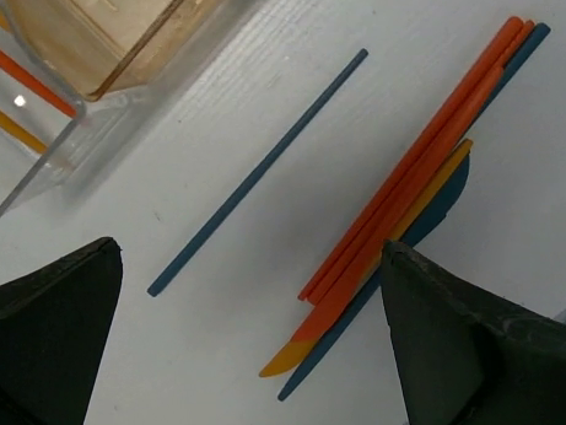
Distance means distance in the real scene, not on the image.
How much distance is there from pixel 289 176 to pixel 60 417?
0.182 m

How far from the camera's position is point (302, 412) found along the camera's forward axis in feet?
1.036

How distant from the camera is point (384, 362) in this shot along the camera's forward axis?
0.985ft

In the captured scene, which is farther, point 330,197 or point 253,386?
point 253,386

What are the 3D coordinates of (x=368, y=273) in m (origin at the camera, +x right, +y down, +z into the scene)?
(0.049, 0.035, 0.281)

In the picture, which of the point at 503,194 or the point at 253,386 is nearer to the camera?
the point at 503,194

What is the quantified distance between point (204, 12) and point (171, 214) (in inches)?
4.45

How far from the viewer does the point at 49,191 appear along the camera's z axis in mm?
282

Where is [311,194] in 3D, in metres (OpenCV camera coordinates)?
(0.016, -0.010, 0.271)

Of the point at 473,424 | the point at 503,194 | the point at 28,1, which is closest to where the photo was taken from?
the point at 473,424

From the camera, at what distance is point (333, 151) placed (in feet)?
0.861

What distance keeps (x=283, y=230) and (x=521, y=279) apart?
13.8 centimetres

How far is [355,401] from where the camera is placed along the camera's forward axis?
310 mm

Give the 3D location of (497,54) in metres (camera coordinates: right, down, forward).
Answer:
(0.106, -0.078, 0.238)

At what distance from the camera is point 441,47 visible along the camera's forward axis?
0.796 feet

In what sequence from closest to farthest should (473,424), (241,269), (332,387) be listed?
(473,424), (241,269), (332,387)

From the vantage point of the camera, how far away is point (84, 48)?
0.237 metres

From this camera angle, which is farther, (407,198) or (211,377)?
(211,377)

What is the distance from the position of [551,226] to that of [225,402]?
22.4 cm

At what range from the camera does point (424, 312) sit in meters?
0.109

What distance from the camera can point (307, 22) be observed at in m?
0.244

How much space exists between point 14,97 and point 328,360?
0.242 m

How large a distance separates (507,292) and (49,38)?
27.6 cm
